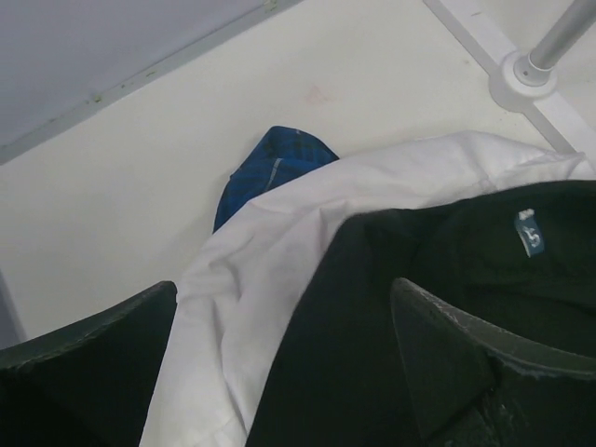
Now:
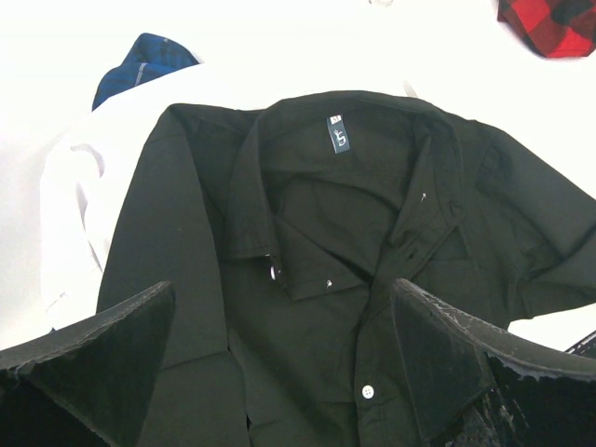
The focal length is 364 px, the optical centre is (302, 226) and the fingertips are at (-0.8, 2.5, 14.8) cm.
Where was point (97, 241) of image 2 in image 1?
[237, 383]
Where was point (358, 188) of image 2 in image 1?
[566, 302]
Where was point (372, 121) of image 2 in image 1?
[570, 214]
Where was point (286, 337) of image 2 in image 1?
out of view
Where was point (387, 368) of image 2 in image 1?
out of view
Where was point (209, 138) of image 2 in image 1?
[387, 248]
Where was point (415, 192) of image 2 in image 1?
out of view
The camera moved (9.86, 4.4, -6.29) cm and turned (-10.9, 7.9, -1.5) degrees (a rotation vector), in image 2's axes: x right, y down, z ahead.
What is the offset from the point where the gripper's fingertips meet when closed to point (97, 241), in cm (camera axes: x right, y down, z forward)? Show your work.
Match in image 1: (237, 383)
Lens distortion: small
Without the rotation = (237, 383) rotated by (10.9, -7.9, 1.5) degrees = (186, 308)
Shift in x = 186 - 97 = 89 px
Pixels from centre = 186 - 302 = -116 px
Depth = (focal length * move right - pixels from centre * move ahead) / shift = (364 * 9.86 - (-116) * (-6.29)) / 89 = (3589.04 - 729.64) / 89 = 2859.4 / 89 = 32.1 cm
Right of the camera: about -18.3 cm
Down from the camera: about 1.3 cm
From the fingertips = (right, down, depth) - fingertips = (-18.3, 1.3, 32.1) - (-0.8, 2.5, 14.8) = (-17.5, -1.2, 17.3) cm
Between the fingers? no
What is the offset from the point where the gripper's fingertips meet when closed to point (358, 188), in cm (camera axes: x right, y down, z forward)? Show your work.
Match in image 1: (566, 302)
Lens distortion: small
Without the rotation = (566, 302) rotated by (10.9, -7.9, 1.5) degrees = (490, 234)
Shift in x = 490 - 358 = 132 px
Pixels from centre = 490 - 302 = 188 px
Depth = (focal length * move right - pixels from centre * move ahead) / shift = (364 * 9.86 - 188 * (-6.29)) / 132 = (3589.04 - (-1182.52)) / 132 = 4771.56 / 132 = 36.1 cm
Right of the camera = (x - centre x) * depth / focal length = (358 - 302) * 36.1 / 364 = 5.6 cm
Down from the camera = (y - centre y) * depth / focal length = (188 - 226) * 36.1 / 364 = -3.8 cm
From the fingertips = (right, down, depth) - fingertips = (5.6, -3.8, 36.1) - (-0.8, 2.5, 14.8) = (6.4, -6.3, 21.3) cm
Between the fingers? no
